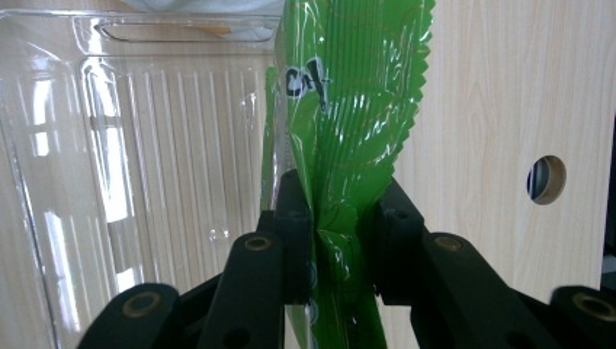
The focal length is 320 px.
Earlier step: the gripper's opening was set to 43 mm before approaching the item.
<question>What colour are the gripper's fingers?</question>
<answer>Black</answer>
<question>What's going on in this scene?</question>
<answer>A black two-fingered gripper is pinching a glossy green packet with a zigzag edge. To its left is a clear, ribbed plastic container, and everything sits over a light wood-grain surface with a round hole on the right.</answer>
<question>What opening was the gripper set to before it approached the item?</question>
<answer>The gripper's opening was set to 43 mm.</answer>
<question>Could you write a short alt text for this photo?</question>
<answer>A robot gripper holds a shiny green packet beside a clear plastic tray on a wooden surface.</answer>
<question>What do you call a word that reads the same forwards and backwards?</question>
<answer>A palindrome</answer>
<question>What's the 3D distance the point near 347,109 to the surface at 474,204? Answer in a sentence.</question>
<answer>The direct distance between the point near 347,109 and the surface at 474,204 works out to 26.2 cm.</answer>
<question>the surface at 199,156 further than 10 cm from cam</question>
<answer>Yes.</answer>
